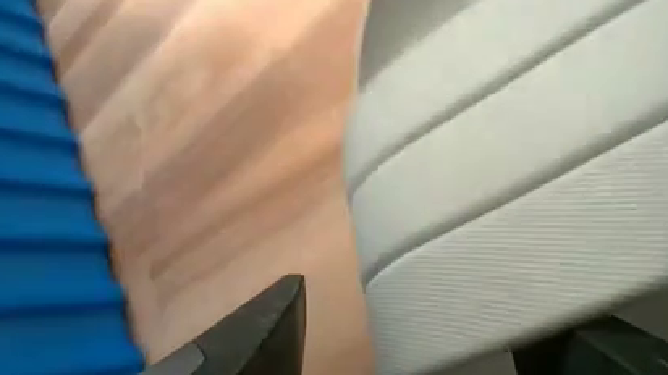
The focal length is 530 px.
Depth estimate for the spot at (157,299), please. (in centimeters)
23.6 centimetres
How far off is the spot at (185,31) from whoever took this picture in centimeters?
25.2 centimetres
Say the depth of the spot at (644,285). (in centimeters)
7.0 centimetres
What's the z-distance of the spot at (631,261) from the camera in centimeters?
7.1 centimetres
Give me the range from the camera to the spot at (625,204). (in centimeters)
7.3 centimetres
